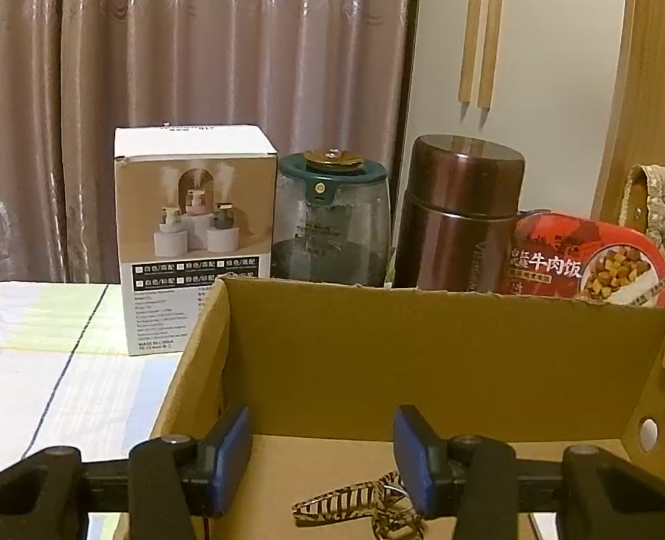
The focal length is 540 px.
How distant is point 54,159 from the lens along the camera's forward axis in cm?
122.2

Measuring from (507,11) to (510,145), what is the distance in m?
0.243

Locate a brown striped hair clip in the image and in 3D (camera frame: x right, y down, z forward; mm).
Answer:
[339, 503], at (5, 152, 324)

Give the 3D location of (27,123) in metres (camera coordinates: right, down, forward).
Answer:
(-0.791, -0.388, 1.191)

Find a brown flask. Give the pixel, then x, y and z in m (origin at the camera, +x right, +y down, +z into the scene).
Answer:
(458,214), at (0.114, -0.051, 0.473)

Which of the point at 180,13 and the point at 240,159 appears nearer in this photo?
the point at 240,159

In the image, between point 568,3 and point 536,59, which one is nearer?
point 568,3

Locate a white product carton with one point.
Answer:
(193, 232)

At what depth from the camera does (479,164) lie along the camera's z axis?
17.96 inches

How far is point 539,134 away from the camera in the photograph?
2.505 ft

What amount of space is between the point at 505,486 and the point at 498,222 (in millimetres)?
427

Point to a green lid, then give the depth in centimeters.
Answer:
[332, 171], 46.8 centimeters

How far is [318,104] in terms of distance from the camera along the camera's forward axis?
1.320 metres

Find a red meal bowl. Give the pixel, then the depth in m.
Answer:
[590,267], 0.526 m

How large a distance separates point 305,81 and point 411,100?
0.887 ft

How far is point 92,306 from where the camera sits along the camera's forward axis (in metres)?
0.521

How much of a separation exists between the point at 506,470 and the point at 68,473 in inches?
3.09

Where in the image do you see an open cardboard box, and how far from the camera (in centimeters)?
[446, 307], 33.6 centimeters

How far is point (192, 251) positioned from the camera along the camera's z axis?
16.93 inches

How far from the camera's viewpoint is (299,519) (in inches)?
12.16

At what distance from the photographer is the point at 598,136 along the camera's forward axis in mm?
622

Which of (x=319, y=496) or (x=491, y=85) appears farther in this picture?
(x=491, y=85)

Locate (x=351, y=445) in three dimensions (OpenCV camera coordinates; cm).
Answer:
(1.4, 12.8, 37.6)
